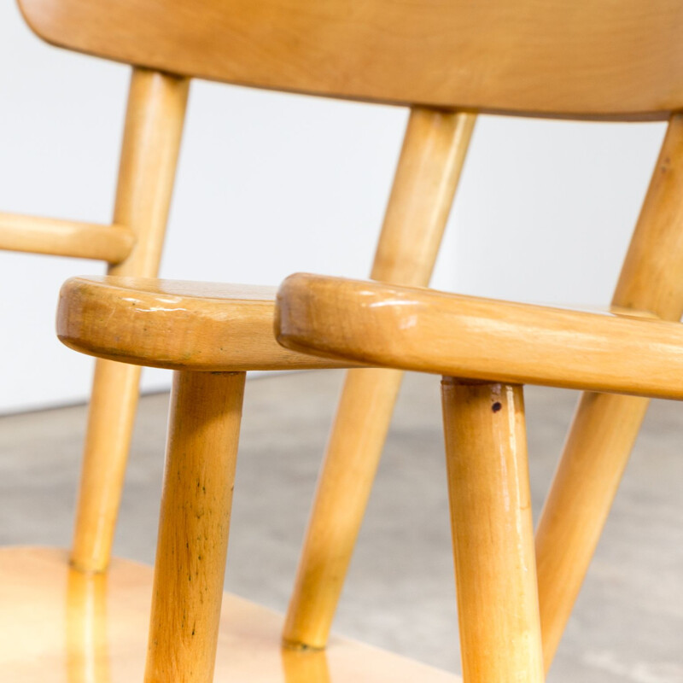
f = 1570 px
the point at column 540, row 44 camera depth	73.0 centimeters
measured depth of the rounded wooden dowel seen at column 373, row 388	77.3 centimeters
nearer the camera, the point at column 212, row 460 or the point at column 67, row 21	the point at column 212, row 460
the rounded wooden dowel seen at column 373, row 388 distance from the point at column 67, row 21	26.5 centimeters
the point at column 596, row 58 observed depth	70.6 centimeters
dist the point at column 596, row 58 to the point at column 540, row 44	3.4 centimeters
